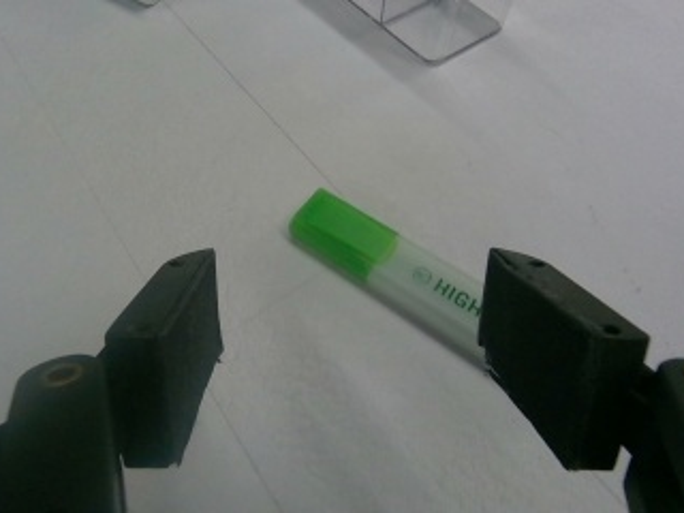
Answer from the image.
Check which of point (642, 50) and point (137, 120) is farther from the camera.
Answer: point (642, 50)
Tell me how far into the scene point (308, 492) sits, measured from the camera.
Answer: 155 millimeters
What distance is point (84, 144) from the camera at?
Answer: 219 millimeters
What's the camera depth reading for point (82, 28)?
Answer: 259 millimeters
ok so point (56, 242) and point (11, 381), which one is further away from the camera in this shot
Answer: point (56, 242)
